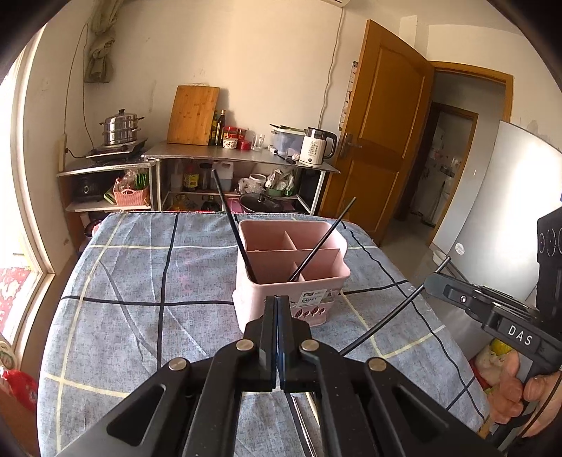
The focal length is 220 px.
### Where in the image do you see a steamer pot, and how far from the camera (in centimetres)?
(121, 128), 88.0cm

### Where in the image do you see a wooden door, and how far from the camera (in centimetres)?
(382, 116), 123.6cm

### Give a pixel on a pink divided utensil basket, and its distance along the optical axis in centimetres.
(291, 270), 30.2cm

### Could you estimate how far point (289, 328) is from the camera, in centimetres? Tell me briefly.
Around 9.0cm.

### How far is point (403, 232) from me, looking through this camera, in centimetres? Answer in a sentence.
Its depth is about 267.0cm.

